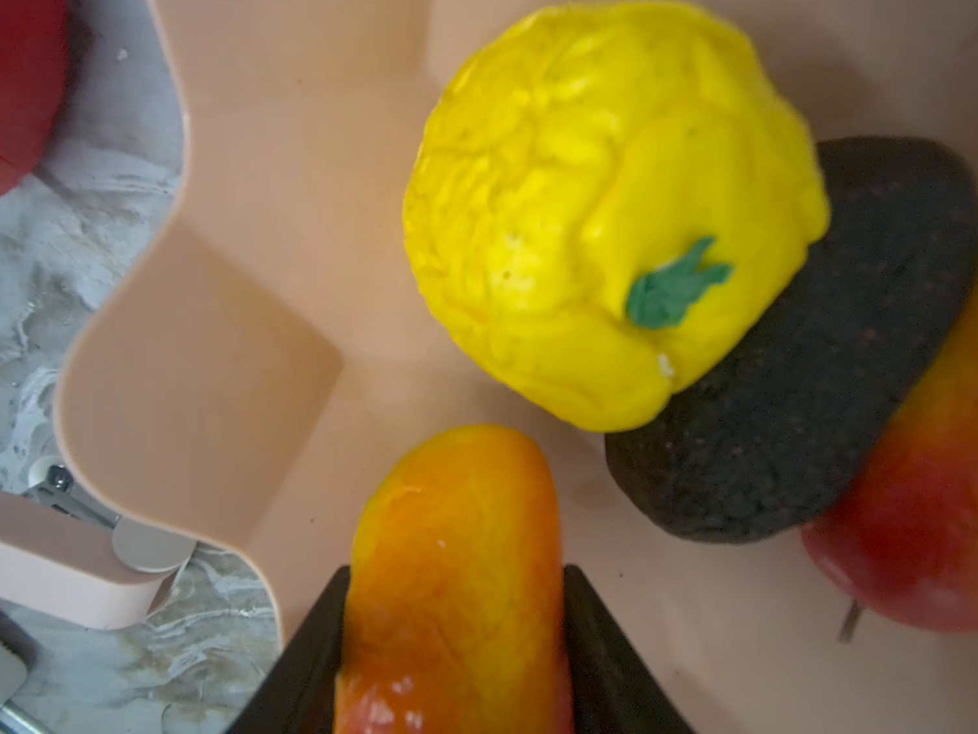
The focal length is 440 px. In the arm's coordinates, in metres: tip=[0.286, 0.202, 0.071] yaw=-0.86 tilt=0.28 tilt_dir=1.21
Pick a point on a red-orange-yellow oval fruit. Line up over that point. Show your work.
Red-orange-yellow oval fruit: at (453, 621)
Going straight down, the gripper lands at: (455, 589)
Gap right in the picture ≈ 0.002 m
Gap up in the picture ≈ 0.013 m (measured in the arm's xy plane; from this camera angle, the point appears below the landing spot)
Picture right, in the arm's axes = (cos(yaw), sin(yaw)) = (cos(-0.86), sin(-0.86)) = (0.652, -0.758)
Picture up, in the arm's axes = (-sin(yaw), cos(yaw)) = (0.758, 0.652)
Move = gap right × picture right + gap up × picture up = 0.002 × (0.652, -0.758) + 0.013 × (0.758, 0.652) = (0.011, 0.007) m
Target = tip + move = (0.286, 0.202) + (0.011, 0.007) = (0.297, 0.209) m
Length of the move = √(0.011² + 0.007²) = 0.013 m
Lined up to begin with (within 0.02 m)? 0.013 < 0.02, so yes
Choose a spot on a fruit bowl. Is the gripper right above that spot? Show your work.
Fruit bowl: at (266, 366)
Going straight down, the gripper lands at: (455, 589)
Gap right in the picture ≈ -0.046 m
Gap up in the picture ≈ 0.042 m
Picture right, in the arm's axes = (cos(yaw), sin(yaw)) = (cos(-0.86), sin(-0.86)) = (0.652, -0.758)
Picture up, in the arm's axes = (-sin(yaw), cos(yaw)) = (0.758, 0.652)
Move = gap right × picture right + gap up × picture up = -0.046 × (0.652, -0.758) + 0.042 × (0.758, 0.652) = (0.002, 0.062) m
Target = tip + move = (0.286, 0.202) + (0.002, 0.062) = (0.288, 0.264) m
Length of the move = √(0.002² + 0.062²) = 0.062 m
Lined up (within 0.02 m)? 0.062 ≥ 0.02, so no
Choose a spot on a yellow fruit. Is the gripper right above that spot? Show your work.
Yellow fruit: at (618, 148)
Going straight down, the gripper lands at: (455, 589)
Gap right in the picture ≈ 0.022 m
Gap up in the picture ≈ 0.080 m
Picture right, in the arm's axes = (cos(yaw), sin(yaw)) = (cos(-0.86), sin(-0.86)) = (0.652, -0.758)
Picture up, in the arm's axes = (-sin(yaw), cos(yaw)) = (0.758, 0.652)
Move = gap right × picture right + gap up × picture up = 0.022 × (0.652, -0.758) + 0.080 × (0.758, 0.652) = (0.075, 0.035) m
Target = tip + move = (0.286, 0.202) + (0.075, 0.035) = (0.361, 0.237) m
Length of the move = √(0.075² + 0.035²) = 0.083 m
Lined up (within 0.02 m)? 0.083 ≥ 0.02, so no
